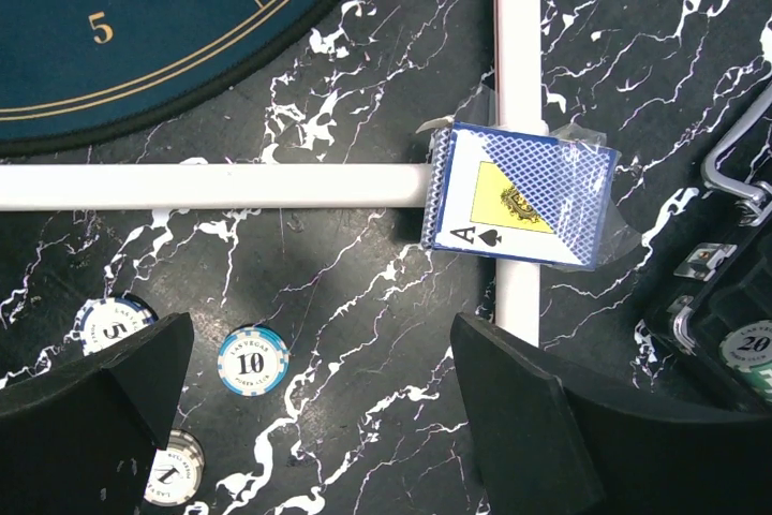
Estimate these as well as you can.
<question>If the end effector travels 3 in straight along where it's pointed, does it stop short of the blue-backed card pack?</question>
<answer>yes</answer>
<question>With respect to the gripper, is the blue-backed card pack located on the left or on the right? Answer in a sentence.</question>
<answer>I'd say right.</answer>
